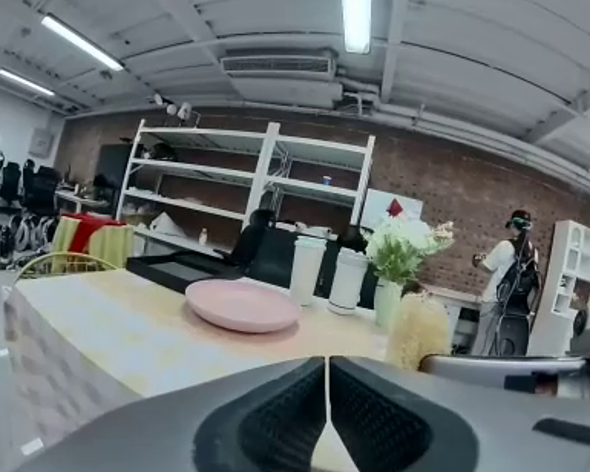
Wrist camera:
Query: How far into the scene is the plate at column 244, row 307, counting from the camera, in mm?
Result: 515
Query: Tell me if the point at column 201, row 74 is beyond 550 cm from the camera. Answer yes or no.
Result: no
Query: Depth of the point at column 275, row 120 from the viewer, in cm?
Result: 294.6
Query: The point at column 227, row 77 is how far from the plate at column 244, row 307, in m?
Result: 3.029
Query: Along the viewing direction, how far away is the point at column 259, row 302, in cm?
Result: 56.4
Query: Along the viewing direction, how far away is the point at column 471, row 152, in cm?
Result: 226.7
